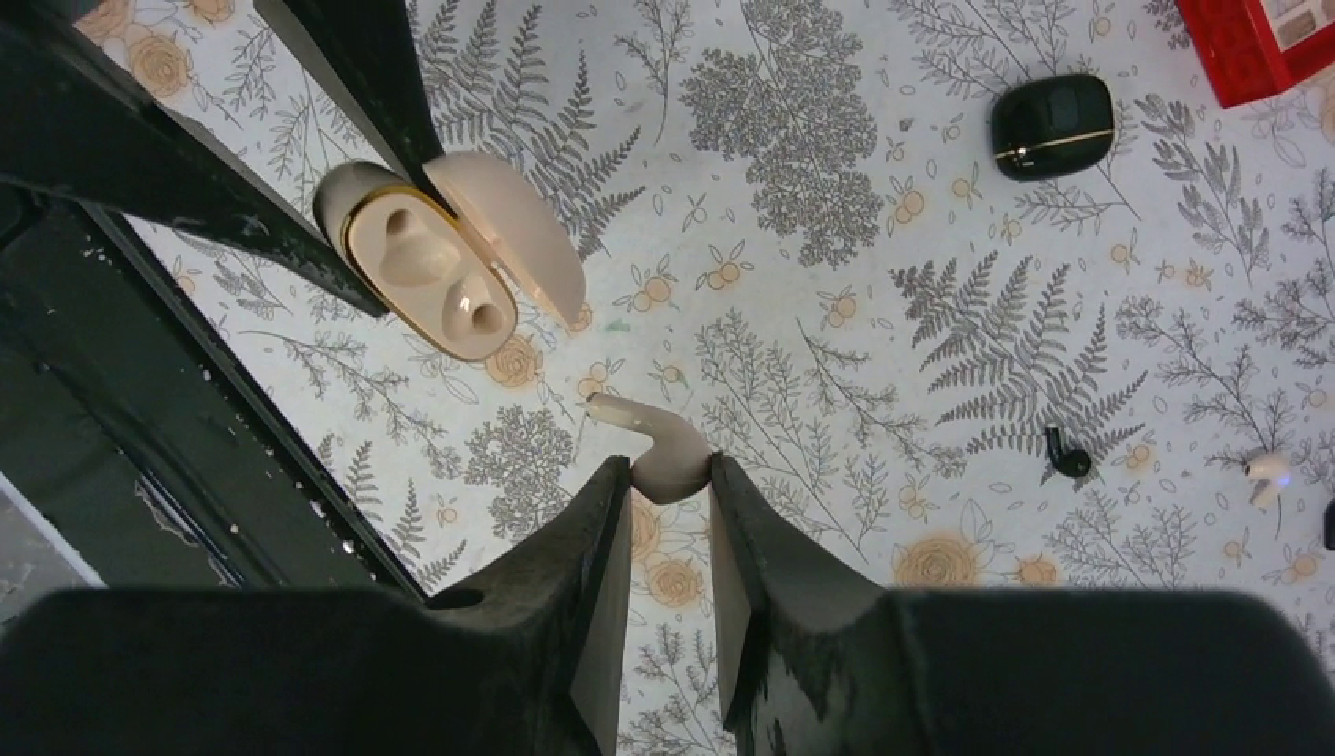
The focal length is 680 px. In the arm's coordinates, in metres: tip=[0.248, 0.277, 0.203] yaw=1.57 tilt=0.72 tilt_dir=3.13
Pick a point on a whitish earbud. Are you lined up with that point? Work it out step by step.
Whitish earbud: at (669, 471)
Spot straight below the gripper: (670, 469)
Error right in the picture ~ 0.000 m
Error up in the picture ~ 0.002 m
Picture right, in the arm's axes = (cos(yaw), sin(yaw)) = (cos(1.57), sin(1.57)) = (0.001, 1.000)
Picture up, in the arm's axes = (-sin(yaw), cos(yaw)) = (-1.000, 0.001)
Move = error right * picture right + error up * picture up = 0.000 * (0.001, 1.000) + 0.002 * (-1.000, 0.001) = (-0.002, 0.000) m
Goal = tip + move = (0.248, 0.277) + (-0.002, 0.000) = (0.246, 0.277) m
Length of the move = sqrt((-0.002)**2 + 0.000**2) = 0.002 m
Lined up (within 0.02 m)? 0.002 < 0.02, so yes
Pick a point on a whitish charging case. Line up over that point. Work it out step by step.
Whitish charging case: at (428, 259)
Spot straight below the gripper: (670, 469)
Error right in the picture ~ -0.053 m
Error up in the picture ~ 0.046 m
Picture right, in the arm's axes = (cos(yaw), sin(yaw)) = (cos(1.57), sin(1.57)) = (0.001, 1.000)
Picture up, in the arm's axes = (-sin(yaw), cos(yaw)) = (-1.000, 0.001)
Move = error right * picture right + error up * picture up = -0.053 * (0.001, 1.000) + 0.046 * (-1.000, 0.001) = (-0.046, -0.053) m
Goal = tip + move = (0.248, 0.277) + (-0.046, -0.053) = (0.202, 0.224) m
Length of the move = sqrt((-0.046)**2 + (-0.053)**2) = 0.070 m
Lined up before moving (within 0.02 m)? 0.070 >= 0.02, so no
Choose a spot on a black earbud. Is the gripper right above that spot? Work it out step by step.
Black earbud: at (1072, 463)
Spot straight below the gripper: (670, 469)
Error right in the picture ~ 0.206 m
Error up in the picture ~ -0.053 m
Picture right, in the arm's axes = (cos(yaw), sin(yaw)) = (cos(1.57), sin(1.57)) = (0.001, 1.000)
Picture up, in the arm's axes = (-sin(yaw), cos(yaw)) = (-1.000, 0.001)
Move = error right * picture right + error up * picture up = 0.206 * (0.001, 1.000) + (-0.053) * (-1.000, 0.001) = (0.053, 0.206) m
Goal = tip + move = (0.248, 0.277) + (0.053, 0.206) = (0.301, 0.483) m
Length of the move = sqrt(0.053**2 + 0.206**2) = 0.213 m
Lined up (within 0.02 m)? 0.213 >= 0.02, so no
